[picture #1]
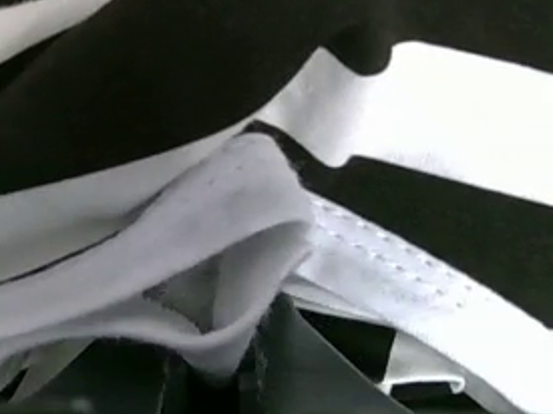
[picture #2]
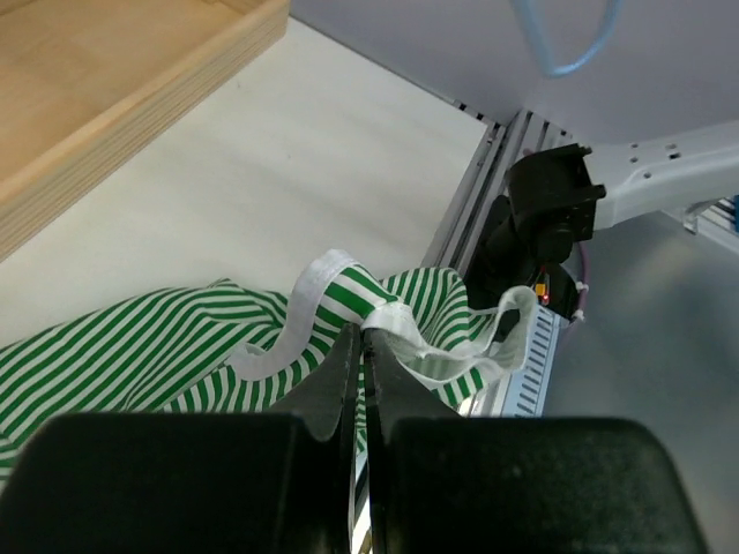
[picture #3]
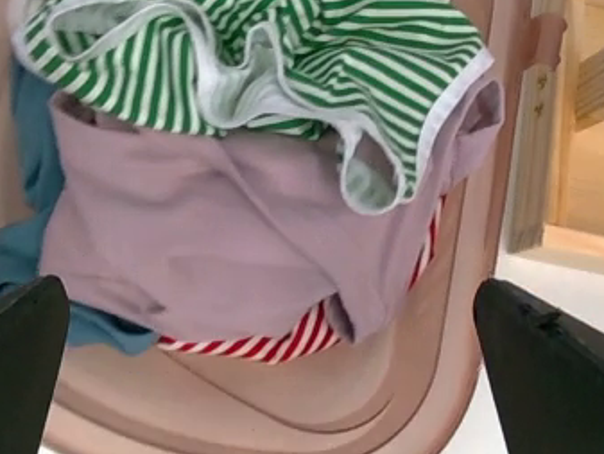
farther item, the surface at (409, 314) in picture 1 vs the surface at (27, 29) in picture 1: the surface at (409, 314) in picture 1
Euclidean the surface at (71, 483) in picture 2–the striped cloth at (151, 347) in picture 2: 352mm
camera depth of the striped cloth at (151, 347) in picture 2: 347mm
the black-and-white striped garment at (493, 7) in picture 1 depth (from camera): 110mm
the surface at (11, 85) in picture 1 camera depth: 94mm
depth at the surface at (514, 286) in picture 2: 476mm
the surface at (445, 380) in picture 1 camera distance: 131mm
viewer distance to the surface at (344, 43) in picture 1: 105mm
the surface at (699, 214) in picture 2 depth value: 664mm
